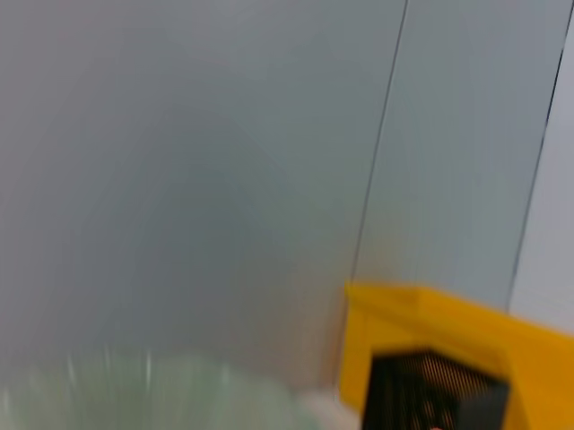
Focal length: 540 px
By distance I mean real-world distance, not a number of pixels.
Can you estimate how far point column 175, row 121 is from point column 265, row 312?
204mm.

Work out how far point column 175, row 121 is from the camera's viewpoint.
438mm.

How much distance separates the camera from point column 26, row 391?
393mm.

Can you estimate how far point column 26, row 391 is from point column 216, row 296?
165mm.

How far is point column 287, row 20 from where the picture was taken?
497mm.

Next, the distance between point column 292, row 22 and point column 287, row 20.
7mm.

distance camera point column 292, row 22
502mm.

